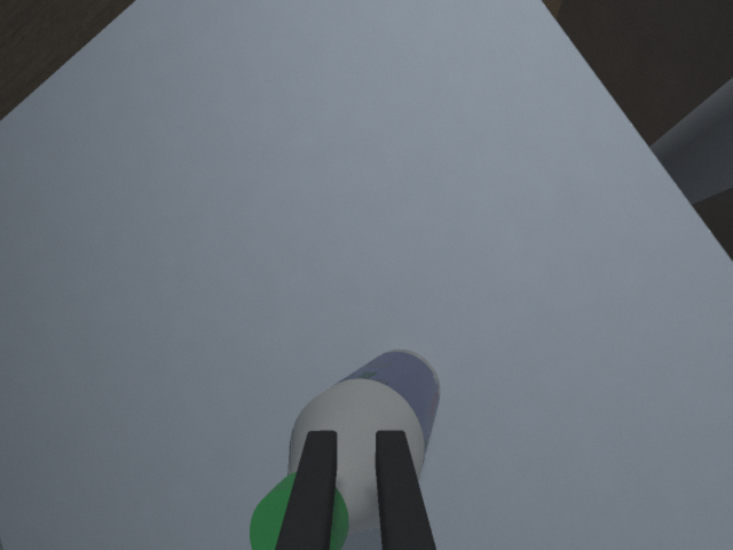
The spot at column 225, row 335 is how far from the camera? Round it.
35 centimeters

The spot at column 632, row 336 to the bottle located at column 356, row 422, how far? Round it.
23 centimeters

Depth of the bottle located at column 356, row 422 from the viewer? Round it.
15 centimeters

